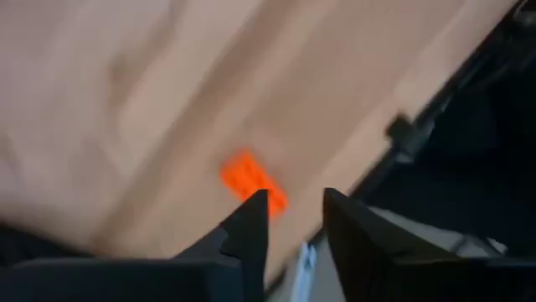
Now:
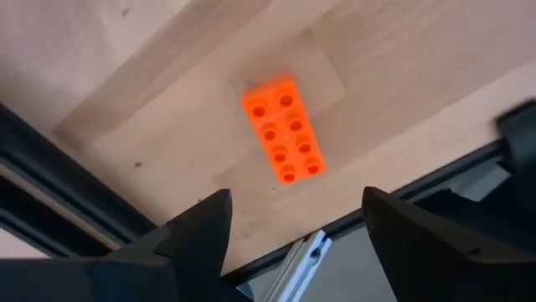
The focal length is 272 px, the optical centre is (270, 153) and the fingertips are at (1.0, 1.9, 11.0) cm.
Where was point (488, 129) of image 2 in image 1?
[384, 138]
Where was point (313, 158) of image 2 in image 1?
[277, 198]
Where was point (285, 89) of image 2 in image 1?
[246, 160]
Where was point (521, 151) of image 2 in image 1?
[411, 145]
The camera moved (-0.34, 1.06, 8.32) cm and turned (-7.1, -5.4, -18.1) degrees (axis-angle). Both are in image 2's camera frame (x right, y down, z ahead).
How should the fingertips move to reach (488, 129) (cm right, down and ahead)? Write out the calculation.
Match in image 1: (384, 138)
Lens distortion: small
Corrected for the turn = (384, 138) rotated by (7.1, 5.4, 18.1) degrees = (420, 145)
Disparity in x = 420 - 488 = -68 px
Pixels from centre = 420 - 270 = 150 px
Depth = (focal length × move right - pixels from centre × move ahead) / disparity = (272 × (-0.34) - 150 × 8.32) / (-68) = (-92.48 - 1248) / (-68) = -1340.48 / (-68) = 19.7 cm
Right of the camera ≈ 16.0 cm
Down from the camera ≈ -1.7 cm
From the fingertips = (right, down, depth) - fingertips = (16.0, -1.7, 19.7) - (1.0, 1.9, 11.0) = (15.0, -3.6, 8.7) cm
If I closed now, would that point be between the fingertips? no
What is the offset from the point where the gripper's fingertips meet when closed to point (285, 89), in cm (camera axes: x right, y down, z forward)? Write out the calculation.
Match in image 1: (246, 160)
Lens distortion: small
Corrected for the turn = (246, 160) rotated by (7.1, 5.4, 18.1) degrees = (276, 123)
Disparity in y = 123 - 89 = 34 px
Pixels from centre = 123 - 153 = -30 px
Depth = (focal length × move down - pixels from centre × move ahead) / disparity = (272 × 1.06 - (-30) × 8.32) / 34 = (288.32 - (-249.6)) / 34 = 537.92 / 34 = 15.8 cm
Right of the camera = (x - centre x) × depth / focal length = (285 - 270) × 15.8 / 272 = 0.9 cm
Down from the camera = (y - centre y) × depth / focal length = (89 - 153) × 15.8 / 272 = -3.7 cm
From the fingertips = (right, down, depth) - fingertips = (0.9, -3.7, 15.8) - (1.0, 1.9, 11.0) = (-0.1, -5.6, 4.8) cm
If I closed now, would that point be between the fingertips? no
